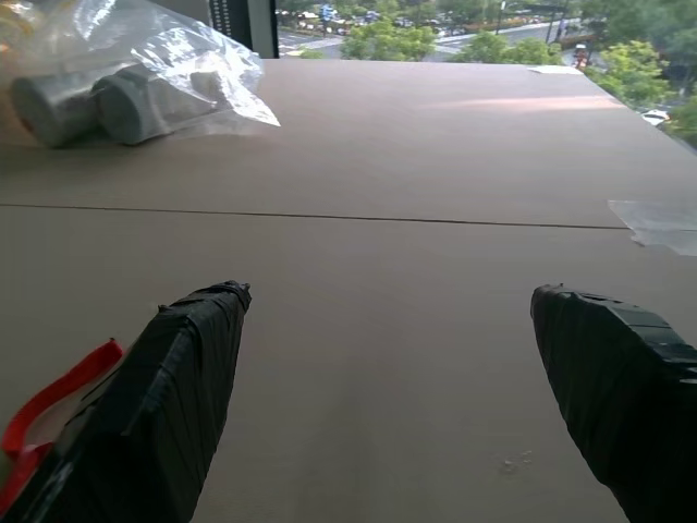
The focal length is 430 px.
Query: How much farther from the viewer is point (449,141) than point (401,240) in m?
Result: 0.129
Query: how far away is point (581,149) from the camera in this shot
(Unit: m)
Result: 0.378
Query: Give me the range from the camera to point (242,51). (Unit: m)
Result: 0.484
